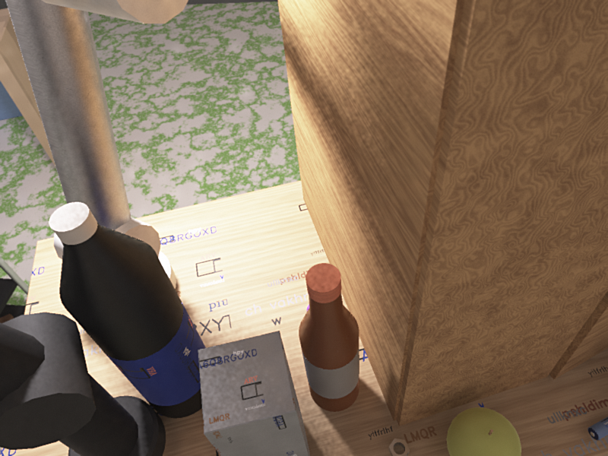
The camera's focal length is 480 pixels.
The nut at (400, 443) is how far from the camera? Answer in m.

0.524 meters.

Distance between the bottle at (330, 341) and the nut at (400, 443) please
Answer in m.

0.172 meters.

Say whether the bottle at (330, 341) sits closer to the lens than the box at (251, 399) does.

No.

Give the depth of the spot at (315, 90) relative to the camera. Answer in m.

0.482 meters.

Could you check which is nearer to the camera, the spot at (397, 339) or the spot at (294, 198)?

The spot at (397, 339).

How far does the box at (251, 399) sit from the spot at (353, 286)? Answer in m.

0.238 meters.

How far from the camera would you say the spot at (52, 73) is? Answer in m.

0.454 meters.

